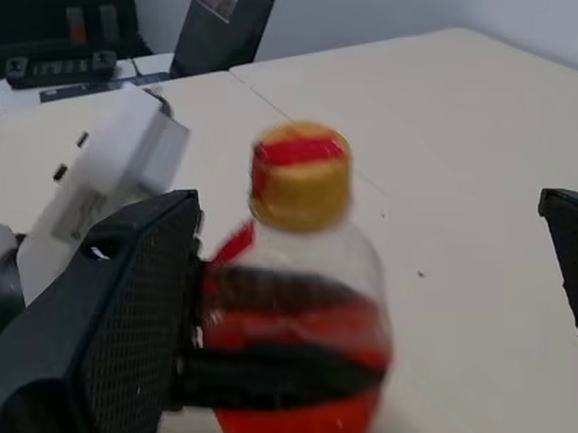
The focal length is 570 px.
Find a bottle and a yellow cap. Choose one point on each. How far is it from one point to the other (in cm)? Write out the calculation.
Bottle: at (295, 232), depth: about 16.7 cm
Yellow cap: at (301, 160), depth: about 16.0 cm
Gap in the image plane: about 2.1 cm
Depth gap = 16.7 - 16.0 = 0.7 cm
Distance = sqrt(gap in the image plane^2 + depth gap^2) = sqrt(2.1^2 + 0.7^2) = 2.2 cm
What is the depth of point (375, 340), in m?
0.183
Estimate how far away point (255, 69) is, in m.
0.726
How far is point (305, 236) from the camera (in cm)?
16.8
